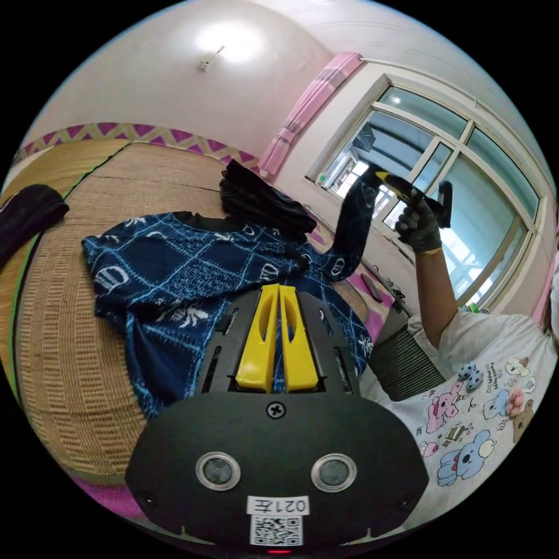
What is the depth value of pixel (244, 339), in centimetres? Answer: 7.9 cm or so.
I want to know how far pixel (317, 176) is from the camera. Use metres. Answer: Looks like 1.557 m.
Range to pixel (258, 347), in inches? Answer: Maybe 3.0 in.
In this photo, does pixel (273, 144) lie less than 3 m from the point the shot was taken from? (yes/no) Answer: yes
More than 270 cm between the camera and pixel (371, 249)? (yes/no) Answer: no
